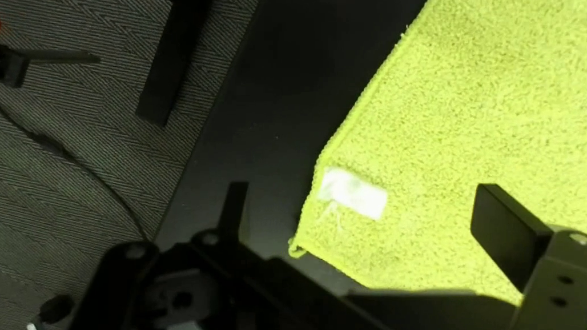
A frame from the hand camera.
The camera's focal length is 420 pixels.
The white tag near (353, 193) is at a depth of 23.5 cm.
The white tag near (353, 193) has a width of 1.9 cm.
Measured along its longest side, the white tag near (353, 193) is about 3.8 cm.
